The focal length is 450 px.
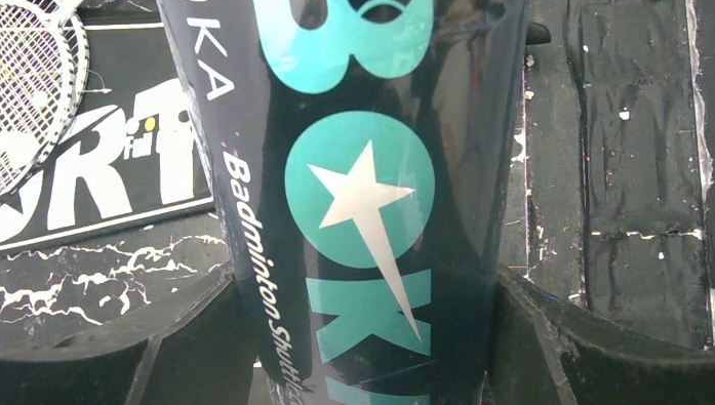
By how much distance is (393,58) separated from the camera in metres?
0.064

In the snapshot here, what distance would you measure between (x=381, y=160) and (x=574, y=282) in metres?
0.249

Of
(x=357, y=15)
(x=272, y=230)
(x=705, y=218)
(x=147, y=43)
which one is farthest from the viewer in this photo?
(x=147, y=43)

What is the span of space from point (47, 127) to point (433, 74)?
0.440 metres

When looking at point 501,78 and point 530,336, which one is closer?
point 501,78

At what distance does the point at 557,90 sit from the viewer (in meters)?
0.299

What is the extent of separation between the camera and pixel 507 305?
10.7 centimetres

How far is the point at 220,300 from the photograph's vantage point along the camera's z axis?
10.5cm

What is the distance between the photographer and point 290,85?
67 mm

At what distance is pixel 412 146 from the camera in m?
0.072

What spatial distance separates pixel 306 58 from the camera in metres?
0.065

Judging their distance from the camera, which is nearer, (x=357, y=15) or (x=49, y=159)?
(x=357, y=15)

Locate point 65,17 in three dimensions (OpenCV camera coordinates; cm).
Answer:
(-26.0, -16.4, 40.5)

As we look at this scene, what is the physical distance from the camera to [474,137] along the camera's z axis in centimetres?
7.5

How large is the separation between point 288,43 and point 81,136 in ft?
1.307

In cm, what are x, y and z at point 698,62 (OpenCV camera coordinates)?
(21.0, -8.7, 26.3)

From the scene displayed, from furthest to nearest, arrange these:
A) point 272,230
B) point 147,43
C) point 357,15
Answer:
1. point 147,43
2. point 272,230
3. point 357,15

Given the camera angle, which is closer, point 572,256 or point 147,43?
point 572,256

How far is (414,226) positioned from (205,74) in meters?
0.043

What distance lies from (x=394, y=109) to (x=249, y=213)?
0.111ft

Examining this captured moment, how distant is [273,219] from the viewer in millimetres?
81

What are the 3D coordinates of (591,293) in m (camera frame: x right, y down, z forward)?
(0.144, 0.056, 0.266)
